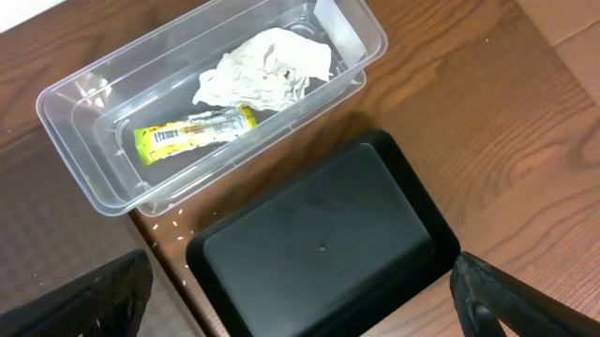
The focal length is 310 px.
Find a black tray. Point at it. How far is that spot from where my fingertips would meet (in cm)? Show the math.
Where the fingertips would meet: at (296, 278), depth: about 9.5 cm
Black tray: at (317, 258), depth: about 37.0 cm
Ahead = object depth - fingertip depth = 37.0 - 9.5 = 27.5 cm
Right of the fingertips: about 2.5 cm
Down from the fingertips: about 7.7 cm
Distance = sqrt(ahead^2 + right^2 + down^2) = sqrt(27.5^2 + 2.5^2 + 7.7^2) = 28.7 cm
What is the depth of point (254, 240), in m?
0.366
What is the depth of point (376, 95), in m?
0.406
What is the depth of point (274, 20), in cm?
39.1
